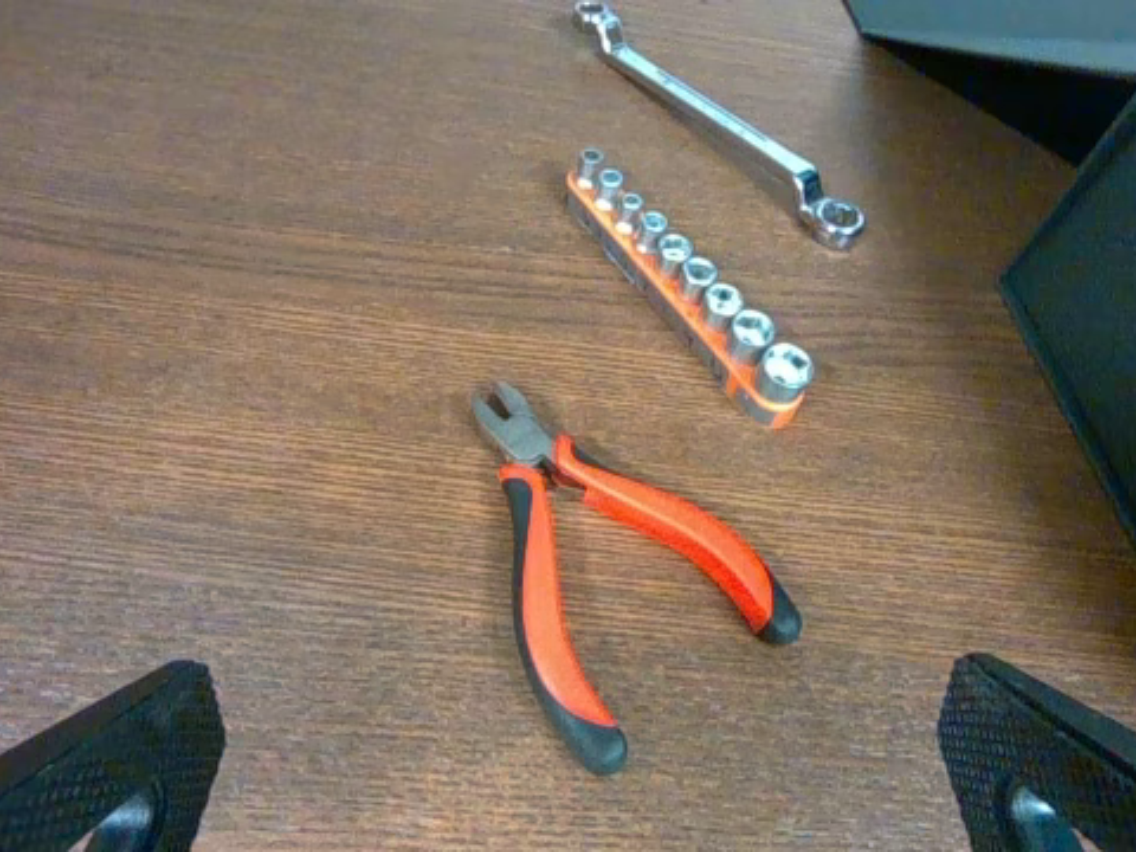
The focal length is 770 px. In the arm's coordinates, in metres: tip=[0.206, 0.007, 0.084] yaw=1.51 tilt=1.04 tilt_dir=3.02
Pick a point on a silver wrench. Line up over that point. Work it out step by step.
Silver wrench: at (829, 216)
Spot straight below the gripper: (535, 806)
Gap right in the picture ≈ 0.102 m
Gap up in the picture ≈ 0.202 m
Picture right, in the arm's axes = (cos(yaw), sin(yaw)) = (cos(1.51), sin(1.51)) = (0.061, 0.998)
Picture up, in the arm's axes = (-sin(yaw), cos(yaw)) = (-0.998, 0.061)
Move = gap right × picture right + gap up × picture up = 0.102 × (0.061, 0.998) + 0.202 × (-0.998, 0.061) = (-0.195, 0.114) m
Goal = tip + move = (0.206, 0.007) + (-0.195, 0.114) = (0.011, 0.121) m
Distance to move = √((-0.195)² + 0.114²) = 0.226 m
Lined up before the move (within 0.02 m)? 0.226 ≥ 0.02, so no
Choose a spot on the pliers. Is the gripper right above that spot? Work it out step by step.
Pliers: at (545, 457)
Spot straight below the gripper: (535, 806)
Gap right in the picture ≈ -0.001 m
Gap up in the picture ≈ 0.087 m
Picture right, in the arm's axes = (cos(yaw), sin(yaw)) = (cos(1.51), sin(1.51)) = (0.061, 0.998)
Picture up, in the arm's axes = (-sin(yaw), cos(yaw)) = (-0.998, 0.061)
Move = gap right × picture right + gap up × picture up = -0.001 × (0.061, 0.998) + 0.087 × (-0.998, 0.061) = (-0.087, 0.004) m
Goal = tip + move = (0.206, 0.007) + (-0.087, 0.004) = (0.119, 0.011) m
Distance to move = √((-0.087)² + 0.004²) = 0.087 m
Lined up (within 0.02 m)? 0.087 ≥ 0.02, so no
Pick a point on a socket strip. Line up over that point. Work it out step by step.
Socket strip: at (760, 368)
Spot straight below the gripper: (535, 806)
Gap right in the picture ≈ 0.062 m
Gap up in the picture ≈ 0.118 m
Picture right, in the arm's axes = (cos(yaw), sin(yaw)) = (cos(1.51), sin(1.51)) = (0.061, 0.998)
Picture up, in the arm's axes = (-sin(yaw), cos(yaw)) = (-0.998, 0.061)
Move = gap right × picture right + gap up × picture up = 0.062 × (0.061, 0.998) + 0.118 × (-0.998, 0.061) = (-0.114, 0.069) m
Goal = tip + move = (0.206, 0.007) + (-0.114, 0.069) = (0.092, 0.076) m
Distance to move = √((-0.114)² + 0.069²) = 0.133 m
Lined up before the move (within 0.02 m)? 0.133 ≥ 0.02, so no
